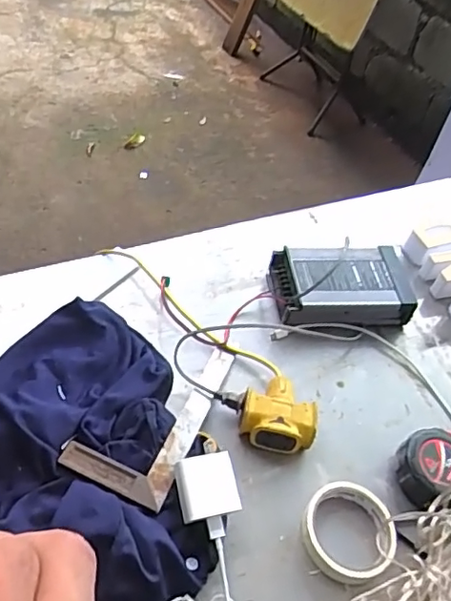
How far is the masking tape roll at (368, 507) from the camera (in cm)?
56.1
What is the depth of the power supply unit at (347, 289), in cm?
76.7
